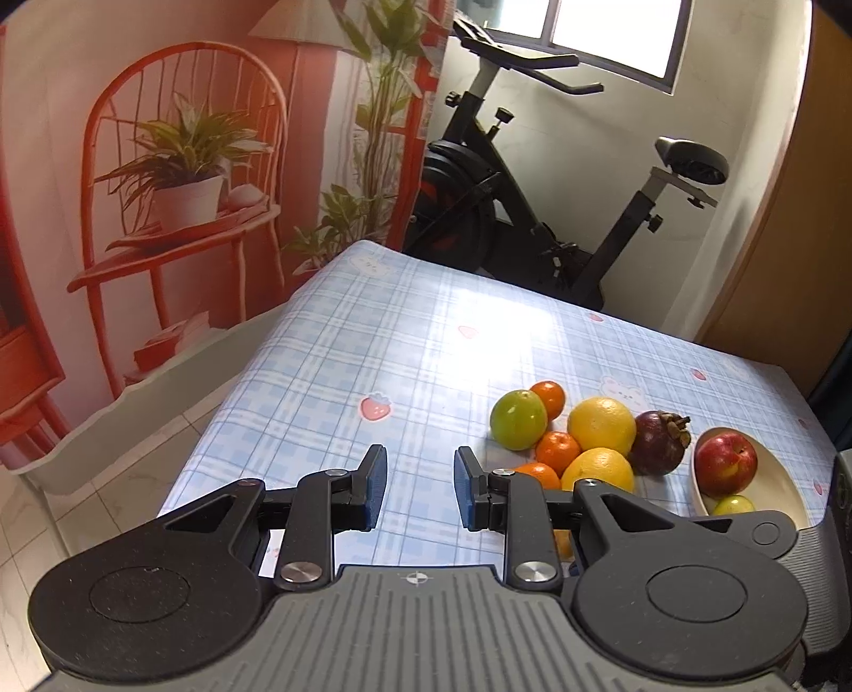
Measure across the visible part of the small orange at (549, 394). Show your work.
True size ≈ 3.3 cm
Edges: (541, 381), (561, 413)
Size in the image = sqrt((561 - 541)^2 + (413 - 381)^2) = 38 px
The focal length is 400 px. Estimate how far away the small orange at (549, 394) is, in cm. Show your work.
Depth = focal length * true size / size in the image = 400 * 3.3 / 38 = 34.7 cm
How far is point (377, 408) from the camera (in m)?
0.324
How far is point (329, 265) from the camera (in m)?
0.513
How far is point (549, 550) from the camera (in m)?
0.065
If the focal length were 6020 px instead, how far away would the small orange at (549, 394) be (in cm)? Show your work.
Depth = focal length * true size / size in the image = 6020 * 3.3 / 38 = 522.8 cm
